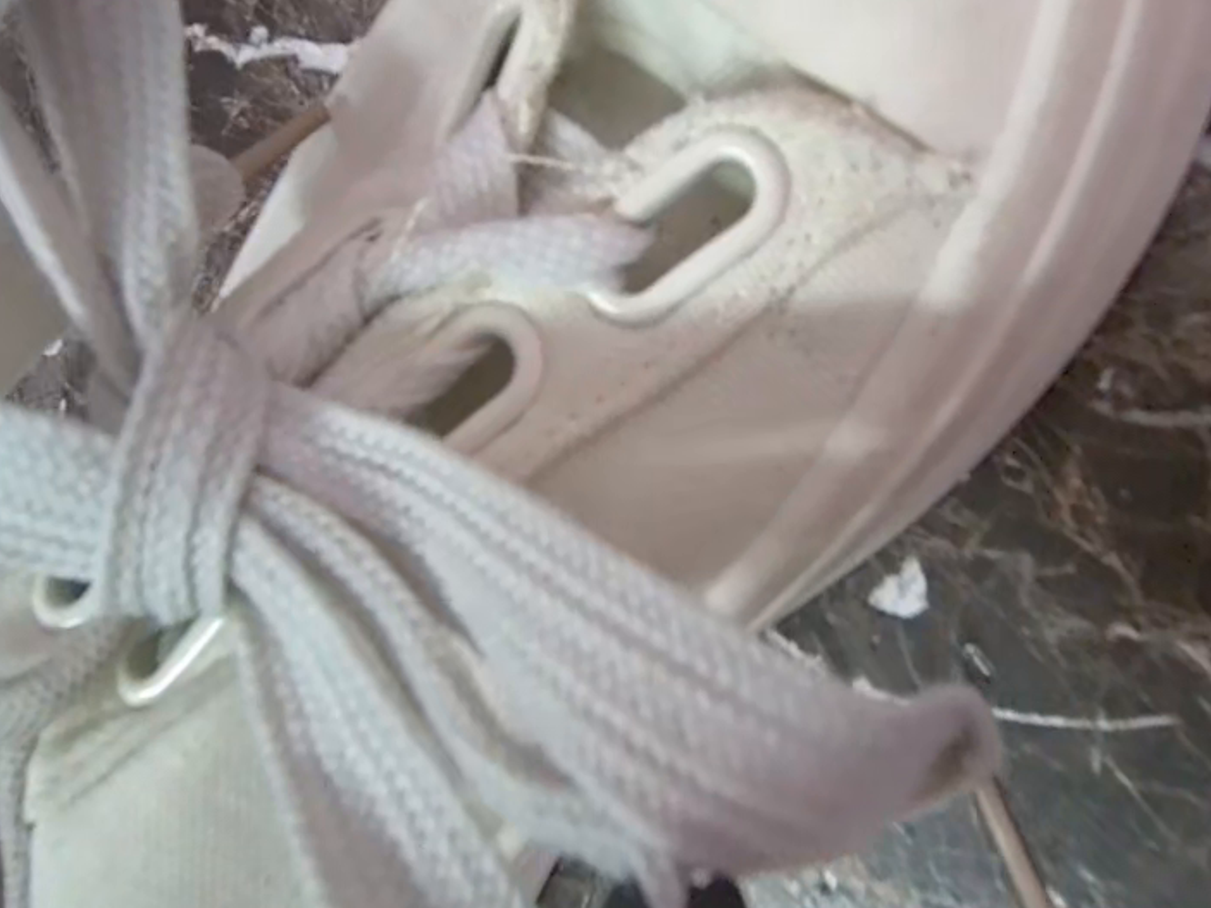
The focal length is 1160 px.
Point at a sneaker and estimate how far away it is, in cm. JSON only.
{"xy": [714, 216], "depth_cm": 12.1}
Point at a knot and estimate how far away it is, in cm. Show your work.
Pixel: (185, 452)
Opposite edges: (112, 452), (247, 484)
Apparent size = sqrt((247 - 112)^2 + (484 - 452)^2) = 139 px
Physical size ≈ 1.3 cm
Depth = focal length * physical size / apparent size = 1160 * 1.3 / 139 = 10.8 cm
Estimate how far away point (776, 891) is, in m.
0.165
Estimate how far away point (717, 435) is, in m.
0.121
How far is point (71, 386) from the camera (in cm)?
12.0
